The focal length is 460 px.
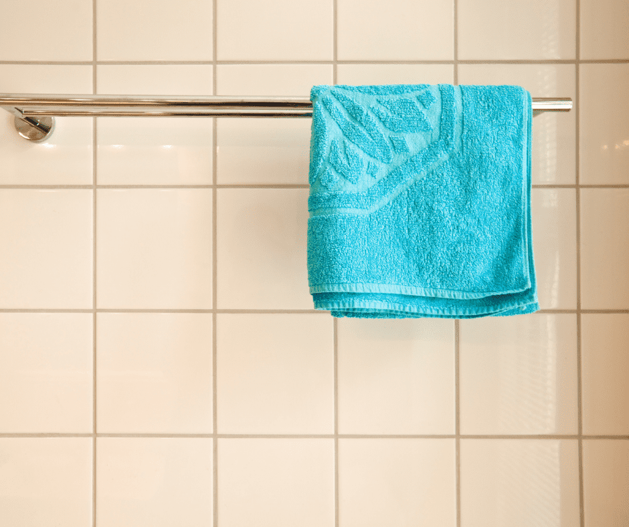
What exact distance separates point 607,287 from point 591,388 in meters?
0.17

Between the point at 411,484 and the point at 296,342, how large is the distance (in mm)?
300

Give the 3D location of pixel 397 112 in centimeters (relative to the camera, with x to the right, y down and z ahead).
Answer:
(11, -20, 61)

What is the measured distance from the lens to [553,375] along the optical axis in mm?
756

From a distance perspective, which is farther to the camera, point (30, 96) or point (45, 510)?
point (45, 510)

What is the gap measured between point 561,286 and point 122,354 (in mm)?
730

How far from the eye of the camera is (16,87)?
0.76 meters

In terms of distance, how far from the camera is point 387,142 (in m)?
0.61

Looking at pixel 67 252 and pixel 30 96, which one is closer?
pixel 30 96

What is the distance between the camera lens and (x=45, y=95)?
62cm

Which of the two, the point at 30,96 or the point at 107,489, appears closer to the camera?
the point at 30,96

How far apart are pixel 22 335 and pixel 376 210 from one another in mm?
611

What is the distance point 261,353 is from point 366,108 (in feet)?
1.36

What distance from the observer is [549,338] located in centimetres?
76

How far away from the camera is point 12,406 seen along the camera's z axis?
76 centimetres

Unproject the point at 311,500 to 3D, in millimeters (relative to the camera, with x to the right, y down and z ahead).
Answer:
(-5, 388, 753)

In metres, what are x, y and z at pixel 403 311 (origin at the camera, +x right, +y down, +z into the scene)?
(0.12, 0.06, 0.62)

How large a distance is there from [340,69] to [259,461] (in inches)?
25.9

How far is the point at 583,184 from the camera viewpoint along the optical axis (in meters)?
0.76

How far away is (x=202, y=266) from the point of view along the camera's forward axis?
0.76 meters

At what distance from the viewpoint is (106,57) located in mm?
756
